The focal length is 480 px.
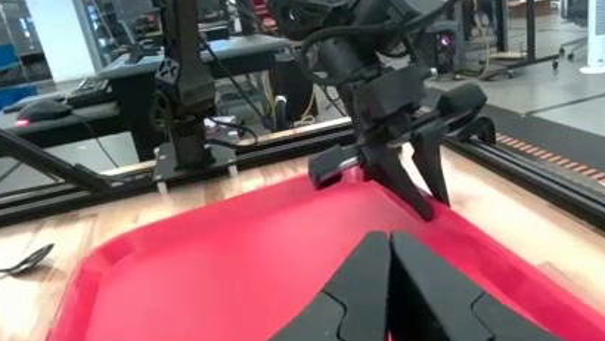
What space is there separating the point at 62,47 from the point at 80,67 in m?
0.232

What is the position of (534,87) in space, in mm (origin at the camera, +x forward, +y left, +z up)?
(4056, -2057, 730)

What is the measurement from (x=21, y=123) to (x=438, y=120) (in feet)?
3.341

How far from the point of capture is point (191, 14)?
2.143 feet

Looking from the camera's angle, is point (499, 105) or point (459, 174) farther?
point (499, 105)

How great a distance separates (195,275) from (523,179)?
0.372 metres

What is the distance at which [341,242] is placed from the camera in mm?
477

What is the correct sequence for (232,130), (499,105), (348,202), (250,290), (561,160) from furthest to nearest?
(499,105), (561,160), (232,130), (348,202), (250,290)

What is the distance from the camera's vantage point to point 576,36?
4894 millimetres

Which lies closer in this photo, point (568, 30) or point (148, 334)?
point (148, 334)

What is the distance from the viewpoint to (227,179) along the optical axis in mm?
731

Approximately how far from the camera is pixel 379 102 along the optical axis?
0.412m

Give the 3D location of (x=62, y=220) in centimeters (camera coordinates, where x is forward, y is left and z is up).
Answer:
(69.5, 33.4, -7.1)

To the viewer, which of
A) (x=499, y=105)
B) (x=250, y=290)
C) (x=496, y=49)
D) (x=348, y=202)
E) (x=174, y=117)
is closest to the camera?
(x=250, y=290)

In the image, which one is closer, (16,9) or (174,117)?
(174,117)

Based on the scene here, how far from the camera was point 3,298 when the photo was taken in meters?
0.512

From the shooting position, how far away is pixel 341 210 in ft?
1.781

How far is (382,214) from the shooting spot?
20.11 inches

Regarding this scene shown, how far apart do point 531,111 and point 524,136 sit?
1.829 ft

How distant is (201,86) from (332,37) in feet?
0.958

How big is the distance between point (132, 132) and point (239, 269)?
2.584 feet

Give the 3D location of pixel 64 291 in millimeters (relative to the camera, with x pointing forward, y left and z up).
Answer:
(500, 240, -123)

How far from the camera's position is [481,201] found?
510mm
